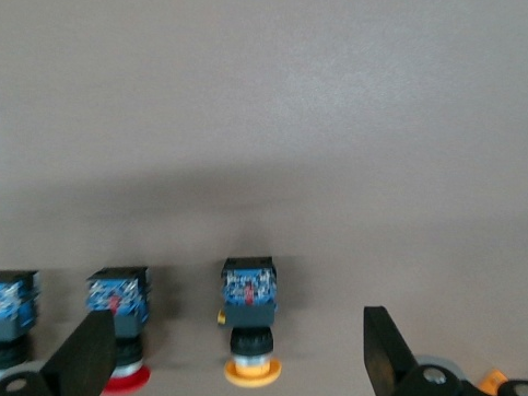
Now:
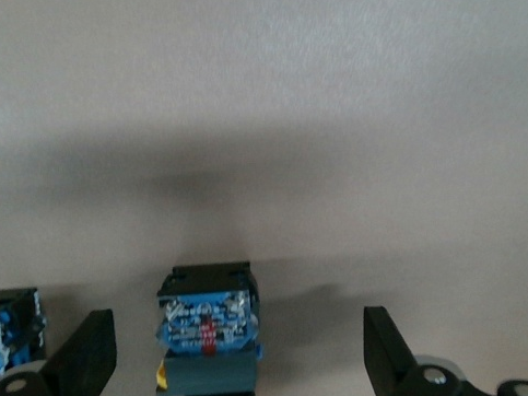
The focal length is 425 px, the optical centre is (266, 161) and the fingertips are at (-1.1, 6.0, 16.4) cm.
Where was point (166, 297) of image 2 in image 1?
[227, 270]
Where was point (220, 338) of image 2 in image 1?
[255, 295]
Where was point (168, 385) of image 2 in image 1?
[225, 321]
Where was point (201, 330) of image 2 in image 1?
[245, 290]
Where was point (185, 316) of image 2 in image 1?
[237, 282]
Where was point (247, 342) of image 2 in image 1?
[270, 298]
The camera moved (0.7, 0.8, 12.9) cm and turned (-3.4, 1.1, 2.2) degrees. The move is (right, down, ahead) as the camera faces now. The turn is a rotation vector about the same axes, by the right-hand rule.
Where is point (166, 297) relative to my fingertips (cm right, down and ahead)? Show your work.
Same point in image 1: (227, 270)
Lens distortion: small
Corrected for the turn = (227, 270) rotated by (3.4, -1.1, -2.2) degrees = (223, 245)
Shift in x = 223 - 166 = 57 px
Pixels from centre = 223 - 266 = -43 px
Depth = (focal length * move right - pixels from centre * move ahead) / shift = (425 * 0.7 - (-43) * 12.9) / 57 = (297.5 - (-554.7)) / 57 = 852.2 / 57 = 15.0 cm
Right of the camera = (x - centre x) * depth / focal length = (166 - 266) * 15.0 / 425 = -3.5 cm
Down from the camera = (y - centre y) * depth / focal length = (297 - 161) * 15.0 / 425 = 4.8 cm
From the fingertips = (right, down, depth) - fingertips = (-3.5, 4.8, 15.0) - (-1.1, 6.0, 16.4) = (-2.4, -1.2, -1.4) cm
Would closing now pinch that exact spot? maybe
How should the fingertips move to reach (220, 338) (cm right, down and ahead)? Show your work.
Same point in image 1: (255, 295)
Lens distortion: small
Corrected for the turn = (255, 295) rotated by (3.4, -1.1, -2.2) degrees = (252, 268)
Shift in y = 268 - 338 = -70 px
Pixels from centre = 268 - 161 = 107 px
Depth = (focal length * move down - pixels from centre * move ahead) / shift = (425 * 0.8 - 107 * 12.9) / (-70) = (340 - 1380.3) / (-70) = -1040.3 / (-70) = 14.9 cm
Right of the camera = (x - centre x) * depth / focal length = (220 - 266) * 14.9 / 425 = -1.6 cm
Down from the camera = (y - centre y) * depth / focal length = (338 - 161) * 14.9 / 425 = 6.2 cm
From the fingertips = (right, down, depth) - fingertips = (-1.6, 6.2, 14.9) - (-1.1, 6.0, 16.4) = (-0.5, 0.2, -1.5) cm
Would closing now pinch that exact spot? yes
